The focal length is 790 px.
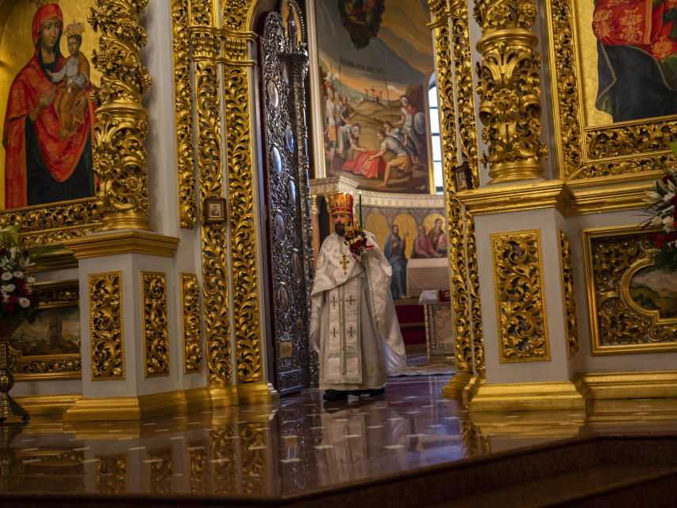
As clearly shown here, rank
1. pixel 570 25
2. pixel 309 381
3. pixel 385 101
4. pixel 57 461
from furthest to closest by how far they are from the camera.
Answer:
pixel 385 101 → pixel 309 381 → pixel 570 25 → pixel 57 461

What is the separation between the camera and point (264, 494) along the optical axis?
3094mm

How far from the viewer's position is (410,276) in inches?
781

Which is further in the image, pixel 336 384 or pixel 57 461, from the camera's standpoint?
pixel 336 384

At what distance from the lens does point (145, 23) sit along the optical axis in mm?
7908

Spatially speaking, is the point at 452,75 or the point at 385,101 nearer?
the point at 452,75

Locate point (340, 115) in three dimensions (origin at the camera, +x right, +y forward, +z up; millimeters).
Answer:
(59, 19284, 3365)

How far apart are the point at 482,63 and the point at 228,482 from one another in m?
3.75

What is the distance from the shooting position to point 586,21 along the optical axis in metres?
6.58

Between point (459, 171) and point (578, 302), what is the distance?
1.56 metres

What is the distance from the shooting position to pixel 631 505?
144 inches

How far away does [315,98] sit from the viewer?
1758 cm

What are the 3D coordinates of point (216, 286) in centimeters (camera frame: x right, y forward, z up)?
(-121, 789, -33)

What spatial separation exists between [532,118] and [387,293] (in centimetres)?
309

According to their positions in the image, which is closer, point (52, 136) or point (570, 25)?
point (570, 25)

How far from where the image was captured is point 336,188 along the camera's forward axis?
17.1 meters

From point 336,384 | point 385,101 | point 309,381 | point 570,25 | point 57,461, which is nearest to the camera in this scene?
point 57,461

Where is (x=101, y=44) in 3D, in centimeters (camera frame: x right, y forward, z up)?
(-218, 734, 192)

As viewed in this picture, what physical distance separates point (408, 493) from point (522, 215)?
2.78 m

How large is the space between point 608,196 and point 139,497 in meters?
4.28

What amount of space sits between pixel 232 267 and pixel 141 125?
1.64 m

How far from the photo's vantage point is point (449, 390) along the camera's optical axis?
7.09 m

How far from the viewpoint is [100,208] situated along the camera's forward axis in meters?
7.35
